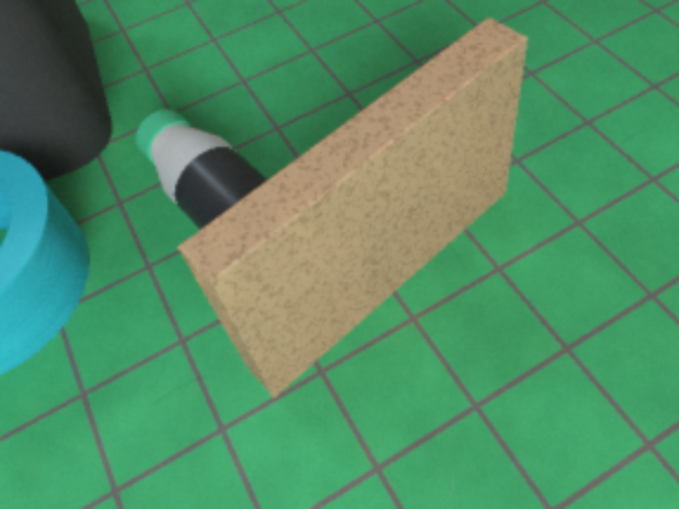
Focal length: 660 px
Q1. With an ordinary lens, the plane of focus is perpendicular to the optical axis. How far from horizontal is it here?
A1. 33°

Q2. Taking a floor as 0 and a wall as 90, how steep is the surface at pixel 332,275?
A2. 90°

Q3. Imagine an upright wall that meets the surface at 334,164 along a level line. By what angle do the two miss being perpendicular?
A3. 1°

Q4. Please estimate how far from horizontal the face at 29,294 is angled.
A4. 90°

